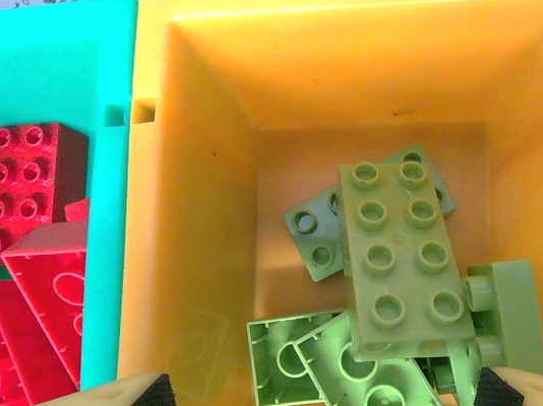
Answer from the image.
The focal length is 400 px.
Can you tell me whether the light green lego located at x=407, y=307 is more than 57 mm from the gripper's fingertips in a straight line?
=> No
gripper needs to avoid the orange bin located at x=262, y=91 — move left or right?
=> Right
The long red plastic brick located at x=41, y=159 is fixed. To meet it, should the light green lego located at x=407, y=307 go farther from the camera or closer to the camera? Reply with one of those two words.
=> Farther
Where the long red plastic brick located at x=41, y=159 currently is, that's where the orange bin located at x=262, y=91 should go; what's the move in the camera's left/right, up/down and forward/back directions? Measure in mm.
=> 104 mm to the left, 18 mm down and 32 mm forward
